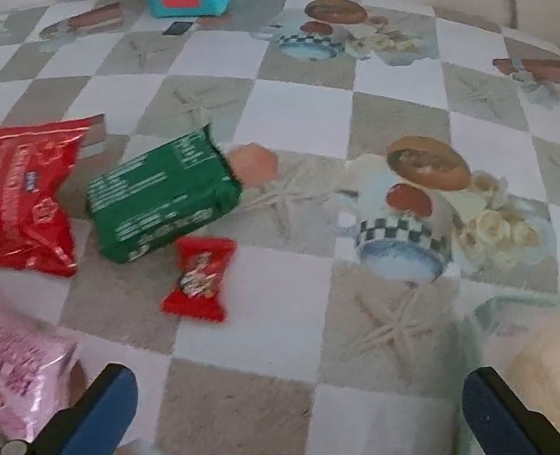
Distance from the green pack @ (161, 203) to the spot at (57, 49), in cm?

Roughly 24.9 centimeters.

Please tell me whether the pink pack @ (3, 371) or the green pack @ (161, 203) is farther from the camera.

The green pack.

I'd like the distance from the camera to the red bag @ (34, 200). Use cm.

Roughly 16.8 centimeters.

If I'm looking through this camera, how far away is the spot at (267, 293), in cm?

Roughly 18.4 centimeters.

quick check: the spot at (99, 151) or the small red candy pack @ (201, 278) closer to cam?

The small red candy pack @ (201, 278).

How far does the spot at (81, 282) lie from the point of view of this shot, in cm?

Roughly 18.7 centimeters.

